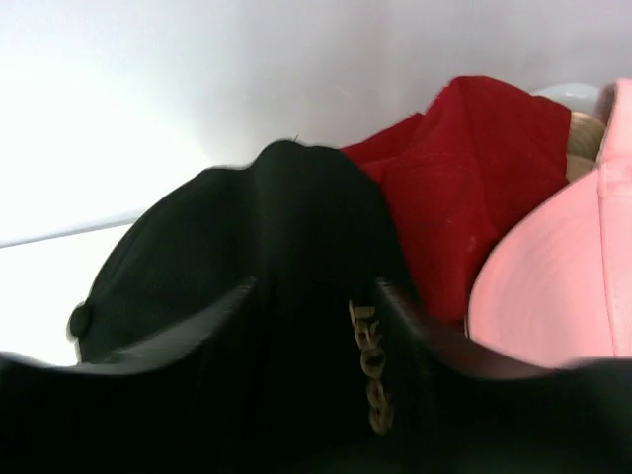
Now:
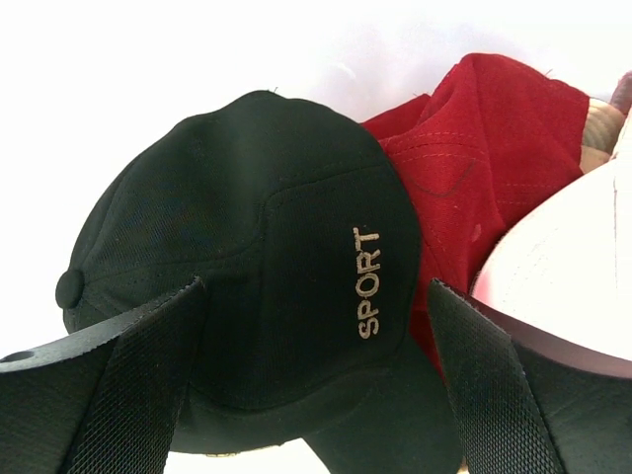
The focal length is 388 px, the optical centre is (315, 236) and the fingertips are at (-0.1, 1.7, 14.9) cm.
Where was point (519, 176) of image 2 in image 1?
[509, 188]
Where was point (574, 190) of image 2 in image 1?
[560, 199]
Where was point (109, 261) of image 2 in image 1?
[121, 295]
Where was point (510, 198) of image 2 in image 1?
[501, 210]
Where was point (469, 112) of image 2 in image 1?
[458, 133]
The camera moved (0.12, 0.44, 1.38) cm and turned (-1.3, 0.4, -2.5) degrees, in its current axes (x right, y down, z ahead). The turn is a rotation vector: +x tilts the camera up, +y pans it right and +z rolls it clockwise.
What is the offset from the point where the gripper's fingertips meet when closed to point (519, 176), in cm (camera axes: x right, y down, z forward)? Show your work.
Match in image 1: (509, 188)
Lens distortion: small
Corrected for the turn = (509, 188) rotated by (1.3, -0.4, 2.5) degrees = (508, 188)
Disparity in y = 188 - 176 = 12 px
Pixels from centre = 188 - 236 = -48 px
Depth = (focal length · move down - pixels from centre · move ahead) / disparity = (388 · 0.44 - (-48) · 1.38) / 12 = (170.72 - (-66.24)) / 12 = 236.96 / 12 = 19.7 cm
Right of the camera ≈ 10.5 cm
Down from the camera ≈ -3.1 cm
From the fingertips = (right, down, depth) - fingertips = (10.5, -3.1, 19.7) - (-0.1, 1.7, 14.9) = (10.6, -4.8, 4.8) cm
Would closing now pinch that exact spot? no
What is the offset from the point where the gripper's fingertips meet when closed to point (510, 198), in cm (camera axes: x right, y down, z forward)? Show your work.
Match in image 1: (501, 210)
Lens distortion: small
Corrected for the turn = (501, 210) rotated by (1.3, -0.4, 2.5) degrees = (499, 209)
Disparity in x = 499 - 510 = -11 px
Pixels from centre = 499 - 315 = 184 px
Depth = (focal length · move right - pixels from centre · move ahead) / disparity = (388 · 0.12 - 184 · 1.38) / (-11) = (46.56 - 253.92) / (-11) = -207.36 / (-11) = 18.9 cm
Right of the camera ≈ 9.7 cm
Down from the camera ≈ -1.8 cm
From the fingertips = (right, down, depth) - fingertips = (9.7, -1.8, 18.9) - (-0.1, 1.7, 14.9) = (9.8, -3.5, 4.0) cm
Would closing now pinch that exact spot? no
